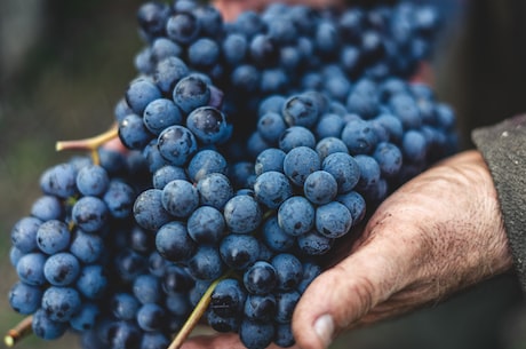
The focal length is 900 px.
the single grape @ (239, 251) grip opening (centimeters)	1.3
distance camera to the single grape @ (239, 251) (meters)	0.311
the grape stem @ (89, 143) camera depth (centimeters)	36.7
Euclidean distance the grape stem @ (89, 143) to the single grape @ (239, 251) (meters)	0.092
